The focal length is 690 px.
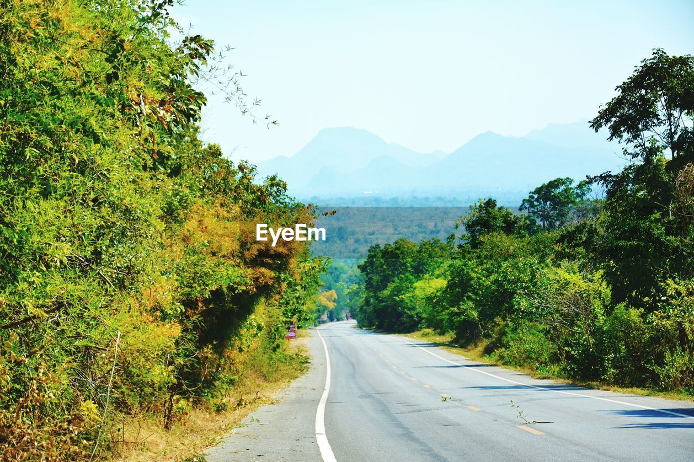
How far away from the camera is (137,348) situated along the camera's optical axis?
30.7 ft

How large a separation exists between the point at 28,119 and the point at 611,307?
66.0 ft

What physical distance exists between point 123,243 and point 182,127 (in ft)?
15.8

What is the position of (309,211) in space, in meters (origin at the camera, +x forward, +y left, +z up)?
(19.76, 1.08, 0.56)

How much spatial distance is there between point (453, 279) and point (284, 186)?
2970 centimetres

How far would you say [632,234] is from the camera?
2080 cm

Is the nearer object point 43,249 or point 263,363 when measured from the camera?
point 43,249

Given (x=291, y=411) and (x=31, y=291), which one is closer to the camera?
(x=31, y=291)

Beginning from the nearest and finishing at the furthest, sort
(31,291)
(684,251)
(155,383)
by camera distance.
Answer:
(31,291), (155,383), (684,251)

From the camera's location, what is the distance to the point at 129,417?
10.9m

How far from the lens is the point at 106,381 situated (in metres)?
8.78

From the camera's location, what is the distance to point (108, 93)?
8348 millimetres

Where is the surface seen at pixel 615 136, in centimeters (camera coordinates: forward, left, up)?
(2458, -950, 334)

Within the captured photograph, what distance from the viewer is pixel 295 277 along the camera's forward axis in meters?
18.0

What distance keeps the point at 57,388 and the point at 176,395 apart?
23.5 ft

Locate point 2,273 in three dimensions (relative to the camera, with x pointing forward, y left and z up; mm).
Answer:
(6616, 3286, -408)

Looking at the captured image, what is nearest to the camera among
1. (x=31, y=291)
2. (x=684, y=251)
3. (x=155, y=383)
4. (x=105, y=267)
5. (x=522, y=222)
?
(x=31, y=291)

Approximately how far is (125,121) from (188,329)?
6.80 m

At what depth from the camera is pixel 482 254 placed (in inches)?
1731

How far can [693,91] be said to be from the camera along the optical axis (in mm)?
22317

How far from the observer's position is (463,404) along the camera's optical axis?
55.1ft

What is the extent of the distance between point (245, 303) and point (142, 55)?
7.65 metres

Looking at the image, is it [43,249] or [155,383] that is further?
[155,383]
